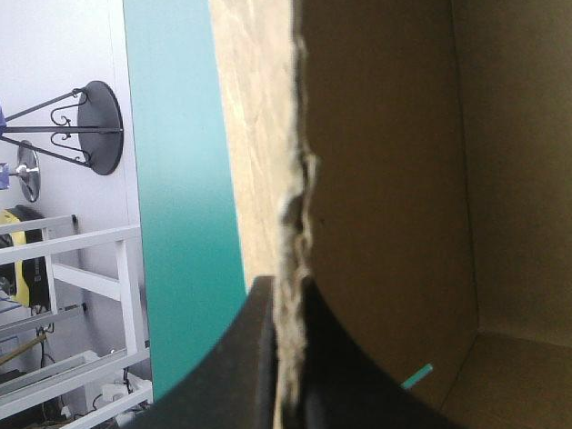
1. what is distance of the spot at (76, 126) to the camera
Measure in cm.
About 254.7 centimeters
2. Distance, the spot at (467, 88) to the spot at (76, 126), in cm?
About 266.5 centimeters
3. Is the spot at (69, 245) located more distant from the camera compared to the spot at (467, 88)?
Yes
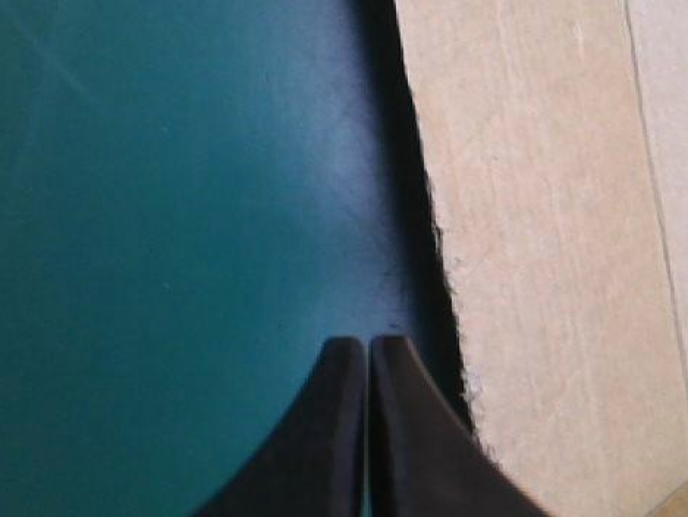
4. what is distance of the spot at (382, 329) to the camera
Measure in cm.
About 25.2 centimeters
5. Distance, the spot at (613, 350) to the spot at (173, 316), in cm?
About 15.4 centimeters
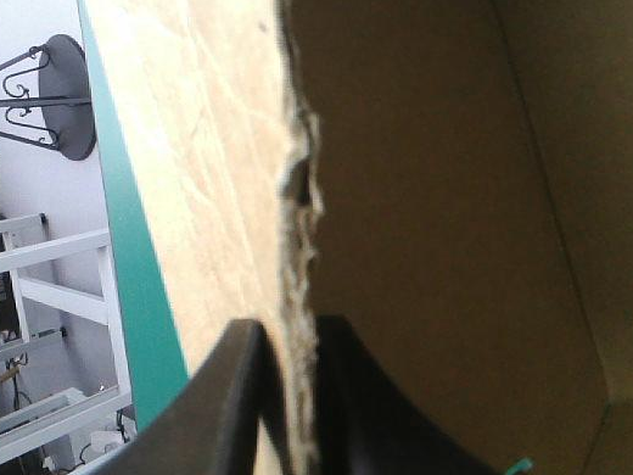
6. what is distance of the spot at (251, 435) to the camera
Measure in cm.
About 9.6 centimeters
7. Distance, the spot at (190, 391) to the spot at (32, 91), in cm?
About 300.6 centimeters
